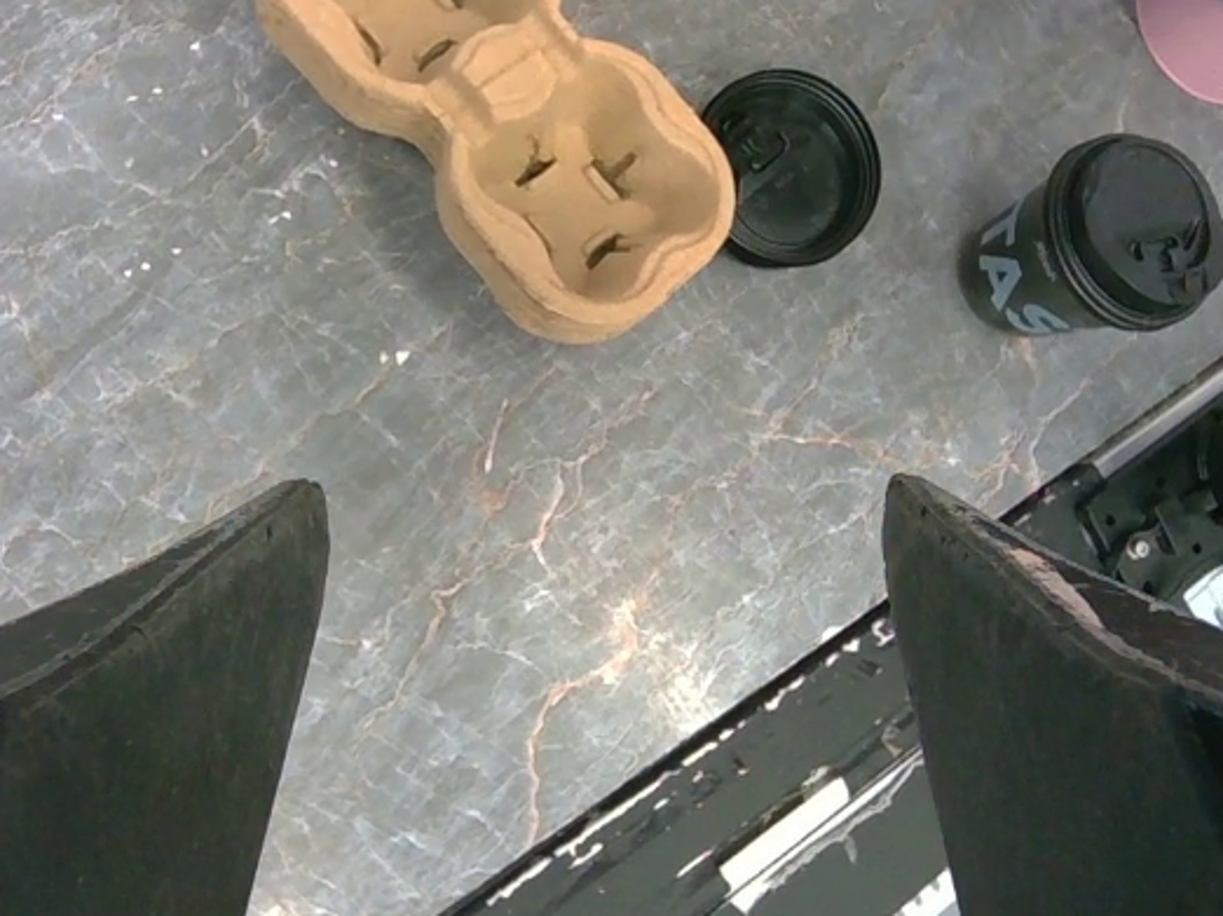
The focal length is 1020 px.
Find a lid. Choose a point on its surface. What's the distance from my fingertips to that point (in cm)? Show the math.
Where the fingertips would meet: at (600, 500), depth ≈ 14.9 cm
Lid: at (793, 134), depth ≈ 48.4 cm
Forward = object depth - fingertip depth = 48.4 - 14.9 = 33.5 cm
Right of the fingertips ≈ 8.8 cm
Down from the fingertips ≈ -13.3 cm
Total distance = √(forward² + right² + down²) = √(33.5² + 8.8² + (-13.3)²) = 37.1 cm
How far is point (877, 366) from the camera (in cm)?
50.8
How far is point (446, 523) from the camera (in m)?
0.435
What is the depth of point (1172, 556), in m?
0.529
